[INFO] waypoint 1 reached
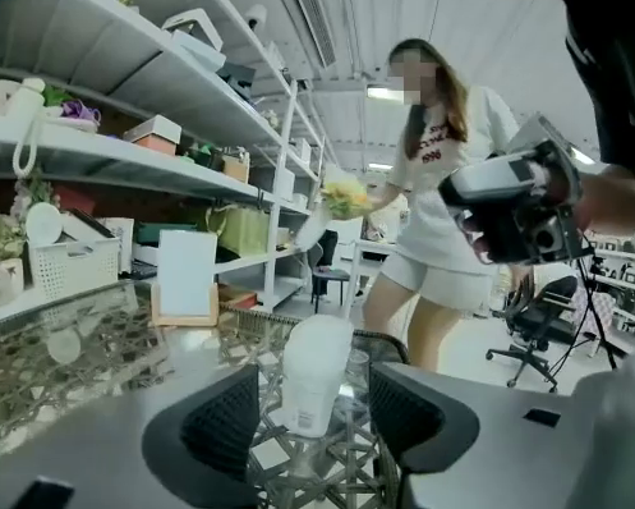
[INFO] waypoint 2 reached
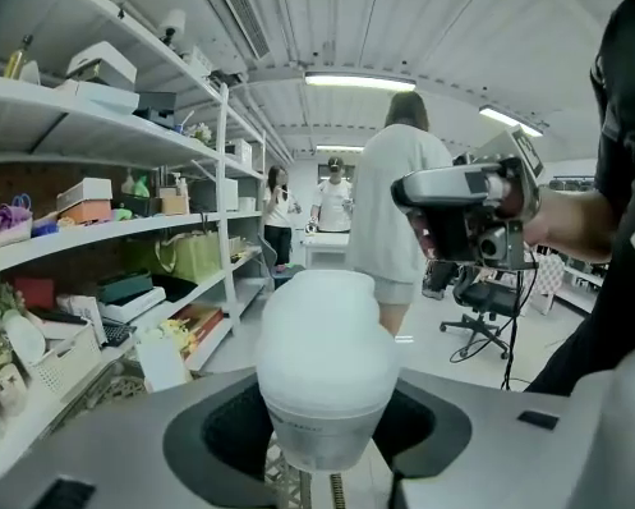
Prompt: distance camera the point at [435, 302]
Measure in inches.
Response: about 84.2 inches

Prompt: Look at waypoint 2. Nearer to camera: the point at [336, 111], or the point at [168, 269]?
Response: the point at [168, 269]

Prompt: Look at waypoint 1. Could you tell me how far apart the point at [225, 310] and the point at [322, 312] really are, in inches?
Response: about 64.7 inches

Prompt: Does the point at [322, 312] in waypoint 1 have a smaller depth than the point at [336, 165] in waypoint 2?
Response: yes

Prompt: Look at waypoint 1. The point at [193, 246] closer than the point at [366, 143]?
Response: yes

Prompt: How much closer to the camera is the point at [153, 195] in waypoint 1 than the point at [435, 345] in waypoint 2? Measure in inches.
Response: 14.8 inches

